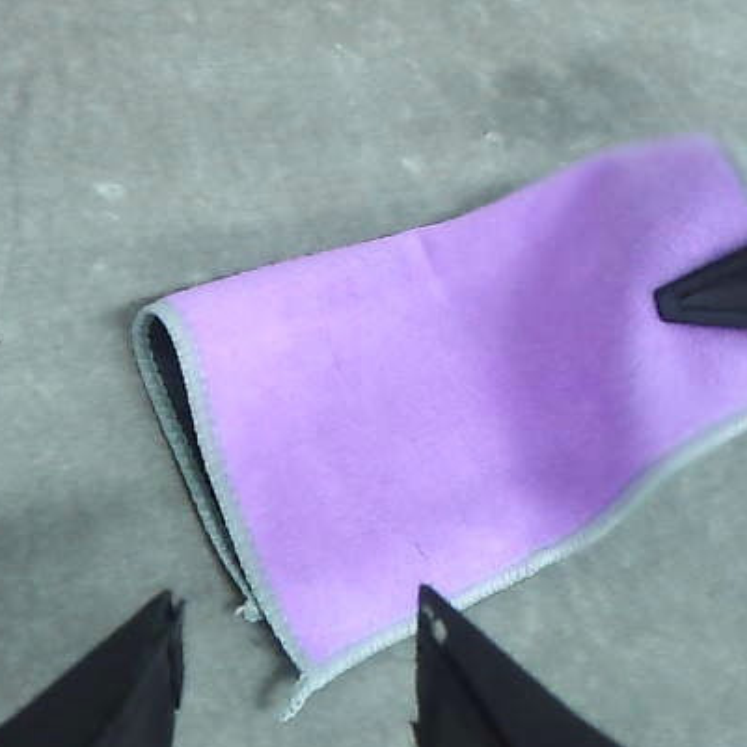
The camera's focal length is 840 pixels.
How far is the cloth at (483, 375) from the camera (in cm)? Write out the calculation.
Real size ≈ 13.4 cm
Edges: (418, 228), (564, 556)
Size in pixels = √((564 − 418)² + (556 − 228)²) = 359 px
Distance = focal length × real size ÷ size in pixels = 840 × 13.4 ÷ 359 = 31.4 cm
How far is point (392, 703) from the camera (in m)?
0.27
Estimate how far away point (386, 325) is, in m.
0.30
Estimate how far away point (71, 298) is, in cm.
27.8
